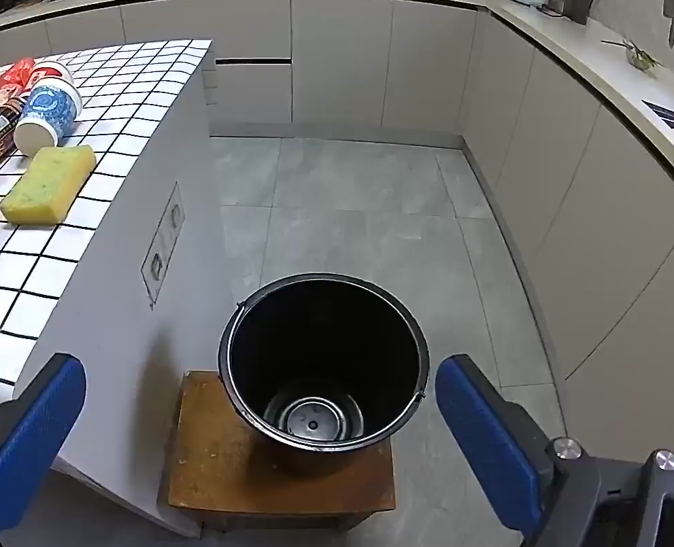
Of the pair the black bucket at x=324, y=367 and point x=325, y=285, the one farther out is the black bucket at x=324, y=367.
Between point x=343, y=266 and the small brown wooden stool at x=215, y=482, the one that comes first in depth is the small brown wooden stool at x=215, y=482.
Looking through the camera, point x=369, y=33 is about 159.5 cm away.
Along the optical axis, point x=327, y=518 is offset behind point x=20, y=157 by 51.4 cm.
